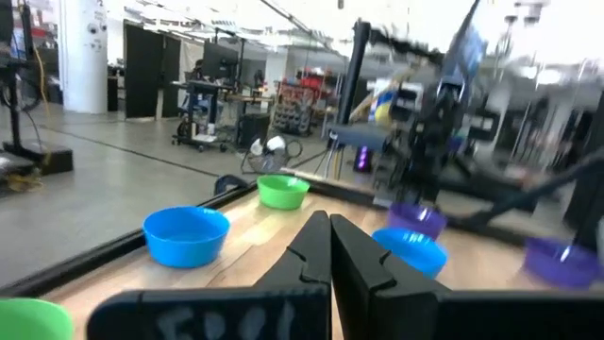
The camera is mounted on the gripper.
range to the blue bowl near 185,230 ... 41.1 cm
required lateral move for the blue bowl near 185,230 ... left
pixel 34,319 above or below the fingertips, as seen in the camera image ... below
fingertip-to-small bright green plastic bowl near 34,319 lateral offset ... left by 23.7 cm
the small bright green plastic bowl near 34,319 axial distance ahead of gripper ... 10.0 cm
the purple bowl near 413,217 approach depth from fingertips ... 36.0 cm
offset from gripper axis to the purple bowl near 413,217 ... right by 17.2 cm, down by 19.1 cm
